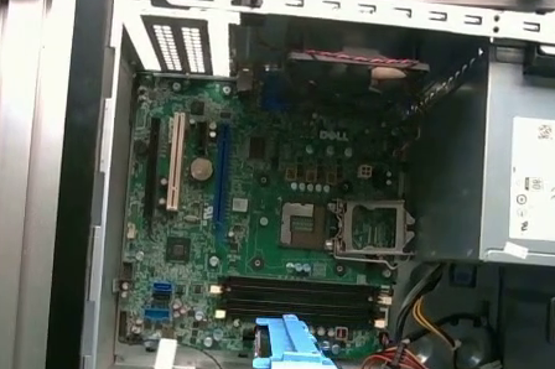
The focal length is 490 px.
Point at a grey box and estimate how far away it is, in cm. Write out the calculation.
Position in the image: (497, 162)
Opposite edges: (501, 262), (513, 49)
Size in the image = √((513 - 501)² + (262 - 49)²) = 213 px
Actual size ≈ 13.7 cm
Distance = focal length × actual size / size in the image = 490 × 13.7 / 213 = 31.5 cm
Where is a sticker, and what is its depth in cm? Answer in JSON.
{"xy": [544, 181], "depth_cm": 31.2}
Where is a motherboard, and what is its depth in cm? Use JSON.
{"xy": [239, 213], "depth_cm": 44.1}
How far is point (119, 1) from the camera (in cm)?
29.2
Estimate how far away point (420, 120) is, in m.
0.427
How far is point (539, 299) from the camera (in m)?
0.398
